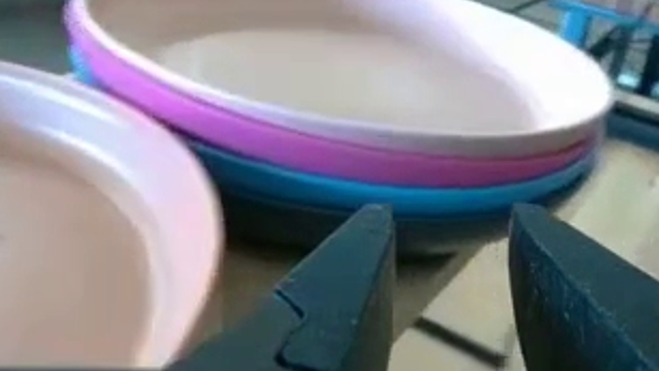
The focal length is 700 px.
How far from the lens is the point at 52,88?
0.20 metres

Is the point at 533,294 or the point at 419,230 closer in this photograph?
the point at 533,294

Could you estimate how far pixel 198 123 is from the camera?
18.2 centimetres

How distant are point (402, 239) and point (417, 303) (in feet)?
0.10

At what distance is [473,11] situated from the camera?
327mm

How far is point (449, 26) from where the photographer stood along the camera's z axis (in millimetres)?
331

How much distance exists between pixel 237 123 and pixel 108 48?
4.7 cm

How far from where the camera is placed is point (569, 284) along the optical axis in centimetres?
7.8

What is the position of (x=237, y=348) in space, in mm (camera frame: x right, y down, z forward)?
(-8, 15, 65)

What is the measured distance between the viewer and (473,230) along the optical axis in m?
0.20

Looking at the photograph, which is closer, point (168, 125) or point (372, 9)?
point (168, 125)

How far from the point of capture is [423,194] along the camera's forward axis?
18.6 centimetres

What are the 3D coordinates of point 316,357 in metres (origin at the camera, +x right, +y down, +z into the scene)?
(-0.001, 0.015, 0.062)

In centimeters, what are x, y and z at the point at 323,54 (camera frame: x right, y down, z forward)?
(-0.2, -6.0, 31.3)

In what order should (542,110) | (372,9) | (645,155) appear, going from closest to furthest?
(542,110) < (372,9) < (645,155)

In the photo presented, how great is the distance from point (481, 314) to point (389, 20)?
0.21m

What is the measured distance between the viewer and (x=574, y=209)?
0.59 m

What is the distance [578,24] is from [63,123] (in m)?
1.87

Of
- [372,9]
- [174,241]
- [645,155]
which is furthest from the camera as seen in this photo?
[645,155]

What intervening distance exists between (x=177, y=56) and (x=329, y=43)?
84 millimetres

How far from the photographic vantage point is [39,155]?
0.20 metres

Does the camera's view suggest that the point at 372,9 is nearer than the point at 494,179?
No

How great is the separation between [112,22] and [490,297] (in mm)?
311
